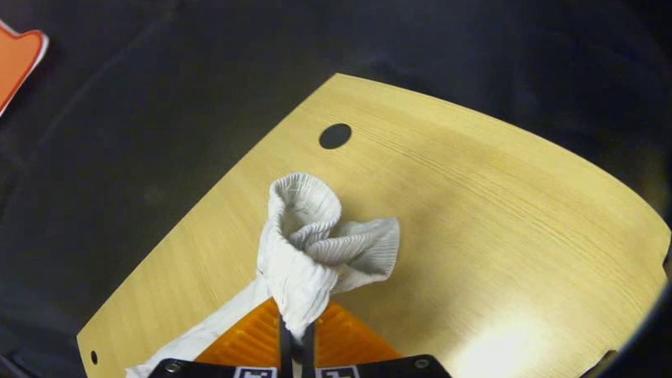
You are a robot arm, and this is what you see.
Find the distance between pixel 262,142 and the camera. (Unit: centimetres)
Pixel 262,142 sits about 51.8 centimetres away.
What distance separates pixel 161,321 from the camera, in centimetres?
Maybe 32.3 centimetres.
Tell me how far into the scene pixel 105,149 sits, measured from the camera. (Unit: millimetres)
I'd say 285 millimetres.
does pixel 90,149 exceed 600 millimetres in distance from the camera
Nope
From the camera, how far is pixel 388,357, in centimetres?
8.2 centimetres from the camera.
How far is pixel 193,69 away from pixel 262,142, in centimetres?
roughly 22.7 centimetres
